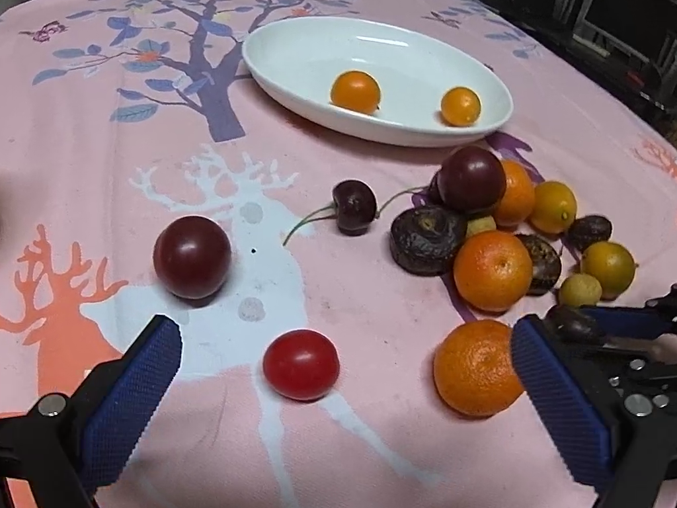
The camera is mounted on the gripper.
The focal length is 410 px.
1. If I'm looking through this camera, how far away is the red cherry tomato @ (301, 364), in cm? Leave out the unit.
14.9
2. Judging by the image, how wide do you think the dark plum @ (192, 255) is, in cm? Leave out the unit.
3.8
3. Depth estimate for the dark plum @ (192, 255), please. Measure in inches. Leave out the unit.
6.7
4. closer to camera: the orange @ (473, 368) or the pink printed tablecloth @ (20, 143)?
orange
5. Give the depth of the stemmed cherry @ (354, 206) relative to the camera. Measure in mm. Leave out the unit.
227
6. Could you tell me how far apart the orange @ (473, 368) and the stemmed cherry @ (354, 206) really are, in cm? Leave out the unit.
11.1
